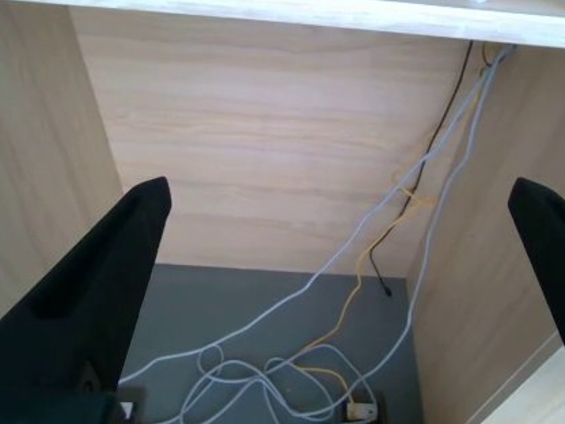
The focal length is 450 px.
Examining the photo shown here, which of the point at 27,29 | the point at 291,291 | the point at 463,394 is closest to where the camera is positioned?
the point at 27,29

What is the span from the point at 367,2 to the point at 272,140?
0.824m

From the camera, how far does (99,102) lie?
98.7 cm

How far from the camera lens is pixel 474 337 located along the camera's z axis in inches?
33.85

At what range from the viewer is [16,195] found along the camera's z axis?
29.29 inches

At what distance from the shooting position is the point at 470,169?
0.923 m

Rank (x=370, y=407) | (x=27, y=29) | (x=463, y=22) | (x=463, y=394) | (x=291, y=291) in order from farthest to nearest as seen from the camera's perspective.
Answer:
(x=291, y=291) > (x=370, y=407) > (x=463, y=394) > (x=27, y=29) > (x=463, y=22)

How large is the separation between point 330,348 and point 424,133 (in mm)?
618

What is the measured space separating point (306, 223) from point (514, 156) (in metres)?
0.588

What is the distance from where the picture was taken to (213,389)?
115.8cm

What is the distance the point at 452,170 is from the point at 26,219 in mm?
849

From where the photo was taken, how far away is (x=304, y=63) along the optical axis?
891 millimetres

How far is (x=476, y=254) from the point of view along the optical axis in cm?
87.9

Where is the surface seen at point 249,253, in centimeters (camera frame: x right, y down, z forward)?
(-9.2, 12.2, 133.0)

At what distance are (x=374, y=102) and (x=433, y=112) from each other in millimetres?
130

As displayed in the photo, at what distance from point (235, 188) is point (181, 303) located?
0.393m

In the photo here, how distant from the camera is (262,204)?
1180mm

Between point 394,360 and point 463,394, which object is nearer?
point 463,394

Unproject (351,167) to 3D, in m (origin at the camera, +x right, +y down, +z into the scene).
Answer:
(0.166, -0.104, 1.071)

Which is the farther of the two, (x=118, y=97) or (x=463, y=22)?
(x=118, y=97)

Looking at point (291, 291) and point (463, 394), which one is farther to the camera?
point (291, 291)

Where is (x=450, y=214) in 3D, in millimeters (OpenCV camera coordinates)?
(389, 6, 1020)

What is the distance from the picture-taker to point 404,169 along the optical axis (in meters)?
1.060
